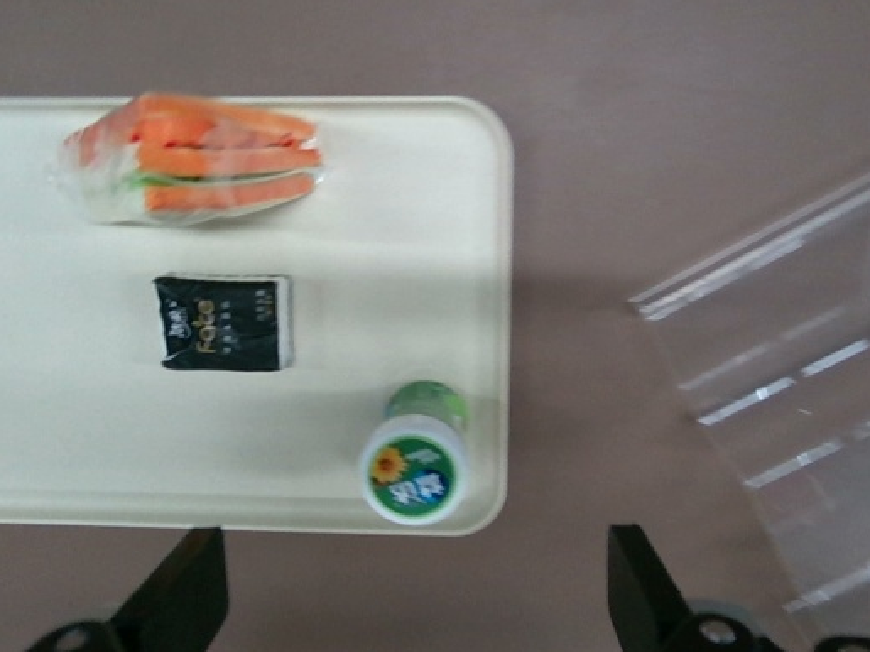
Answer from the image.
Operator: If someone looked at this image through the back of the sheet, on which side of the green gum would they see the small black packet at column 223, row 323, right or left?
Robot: right
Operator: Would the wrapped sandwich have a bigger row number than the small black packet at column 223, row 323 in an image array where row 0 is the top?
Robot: no
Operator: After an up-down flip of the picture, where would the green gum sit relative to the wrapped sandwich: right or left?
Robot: right
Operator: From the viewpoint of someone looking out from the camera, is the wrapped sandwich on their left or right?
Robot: left
